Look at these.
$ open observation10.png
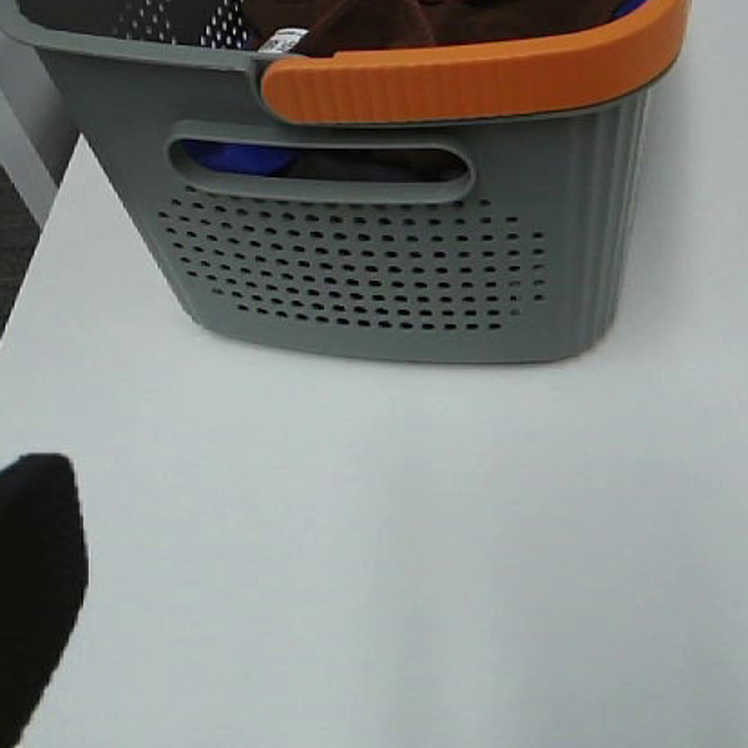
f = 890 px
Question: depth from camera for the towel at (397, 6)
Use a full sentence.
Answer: The photo places the towel at (397, 6) at a depth of 47.2 cm.

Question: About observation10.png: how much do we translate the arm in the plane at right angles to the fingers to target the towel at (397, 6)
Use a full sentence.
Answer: The horizontal and vertical correction to target the towel at (397, 6) is 1.1 cm left and 3.7 cm up.

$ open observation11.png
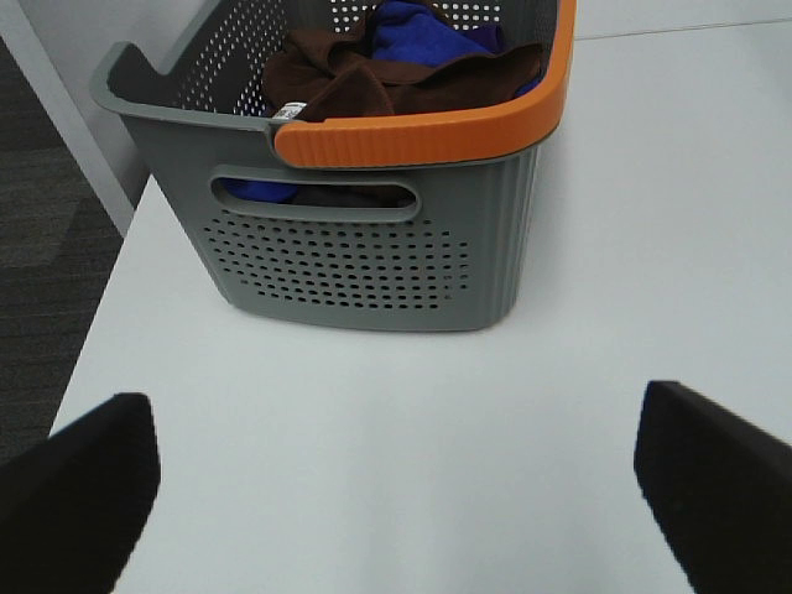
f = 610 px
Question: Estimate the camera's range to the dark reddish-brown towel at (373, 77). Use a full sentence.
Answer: The estimated depth of the dark reddish-brown towel at (373, 77) from the camera is 46.9 cm.

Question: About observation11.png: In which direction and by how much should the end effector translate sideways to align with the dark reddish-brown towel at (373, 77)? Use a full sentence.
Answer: The TCP must translate sideways to align with the dark reddish-brown towel at (373, 77), by 1.0 cm left.

